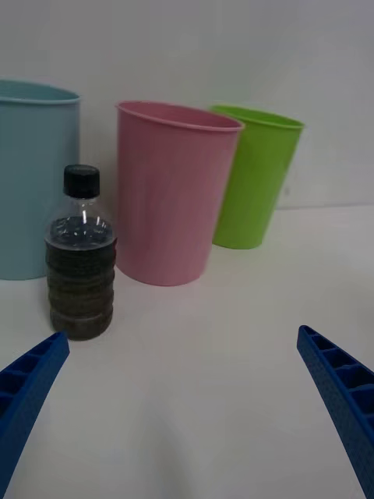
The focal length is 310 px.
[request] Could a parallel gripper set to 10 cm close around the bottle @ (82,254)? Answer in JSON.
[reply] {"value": true}
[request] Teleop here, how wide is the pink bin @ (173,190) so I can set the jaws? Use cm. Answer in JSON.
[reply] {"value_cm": 13.9}
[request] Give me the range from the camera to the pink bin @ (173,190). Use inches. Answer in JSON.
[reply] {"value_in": 14.1}
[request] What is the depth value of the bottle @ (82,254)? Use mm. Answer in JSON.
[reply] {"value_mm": 276}
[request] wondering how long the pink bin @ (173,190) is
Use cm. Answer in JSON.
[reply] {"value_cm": 26.9}
